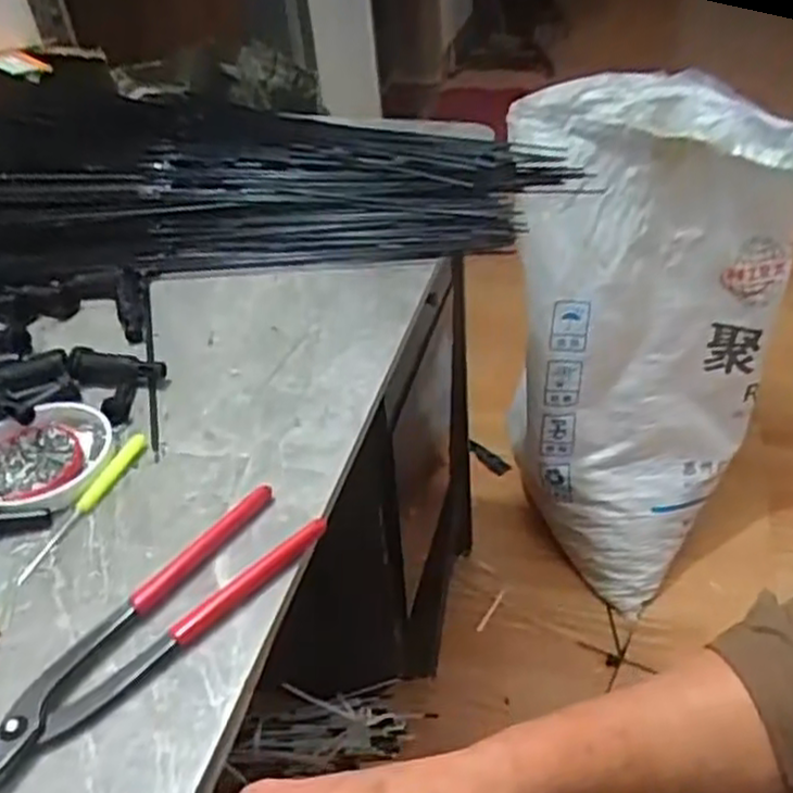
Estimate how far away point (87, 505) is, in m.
0.48
